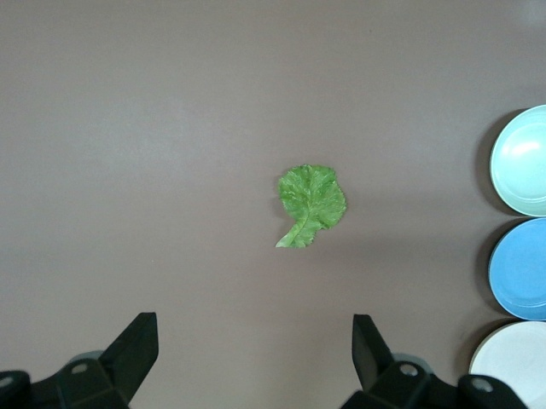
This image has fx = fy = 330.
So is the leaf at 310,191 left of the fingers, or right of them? Pretty sure it's right.
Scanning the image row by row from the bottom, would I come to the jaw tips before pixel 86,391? No.
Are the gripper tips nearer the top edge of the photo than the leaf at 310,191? No.
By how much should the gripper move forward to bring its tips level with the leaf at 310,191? About 43.7 centimeters along the axis.
